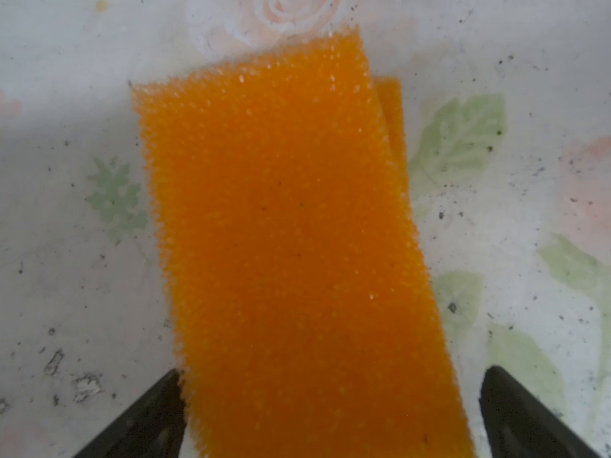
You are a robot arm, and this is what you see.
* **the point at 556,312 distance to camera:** 114 millimeters.
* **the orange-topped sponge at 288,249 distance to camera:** 86 millimeters.
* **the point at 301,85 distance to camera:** 88 millimeters.
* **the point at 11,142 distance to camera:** 148 millimeters.
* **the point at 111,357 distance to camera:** 135 millimeters.
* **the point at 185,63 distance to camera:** 141 millimeters.
